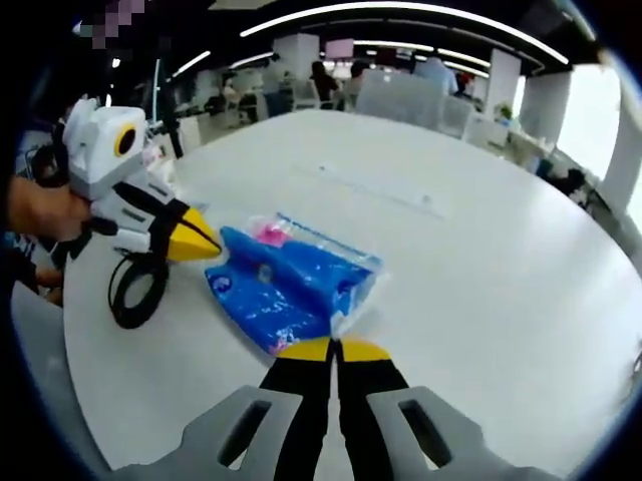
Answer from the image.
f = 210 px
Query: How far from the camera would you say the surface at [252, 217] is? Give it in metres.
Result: Close to 0.285 m.
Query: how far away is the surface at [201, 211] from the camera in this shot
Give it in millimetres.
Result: Looks like 273 mm.
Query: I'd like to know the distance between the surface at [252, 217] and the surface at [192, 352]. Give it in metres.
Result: It's about 0.195 m.
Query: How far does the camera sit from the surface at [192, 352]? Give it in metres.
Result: Approximately 0.149 m.
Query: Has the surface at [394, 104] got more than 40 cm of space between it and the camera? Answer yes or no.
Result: Yes
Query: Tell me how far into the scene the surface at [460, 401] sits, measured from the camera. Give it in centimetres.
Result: Roughly 11.7 cm from the viewpoint.
